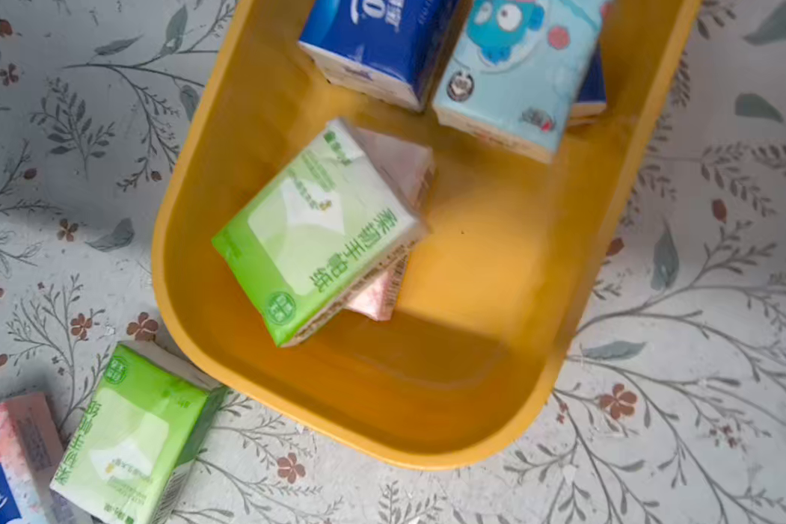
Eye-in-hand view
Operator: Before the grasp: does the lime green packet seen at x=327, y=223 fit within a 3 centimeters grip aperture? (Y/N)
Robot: N.
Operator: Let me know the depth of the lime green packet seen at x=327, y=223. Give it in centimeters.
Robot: 19.6 centimeters.
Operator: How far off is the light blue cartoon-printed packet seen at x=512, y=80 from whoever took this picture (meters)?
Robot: 0.193 meters.
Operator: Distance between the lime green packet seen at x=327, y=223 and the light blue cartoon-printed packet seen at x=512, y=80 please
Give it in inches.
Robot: 3.4 inches.
